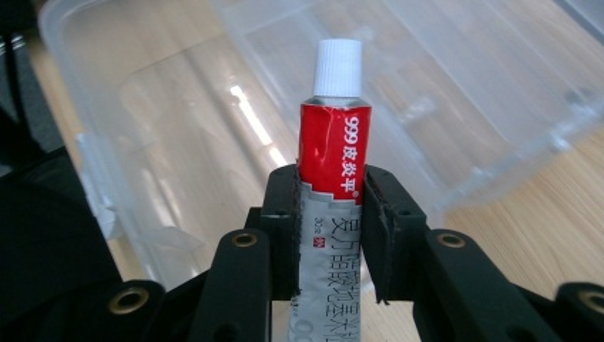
the white ribbed screw cap at pixel <338, 67> measured width: 14 millimeters
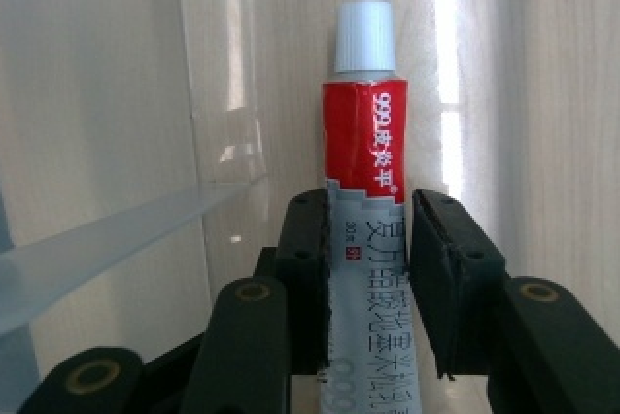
the white screw cap at pixel <366, 16> measured width: 12 millimeters
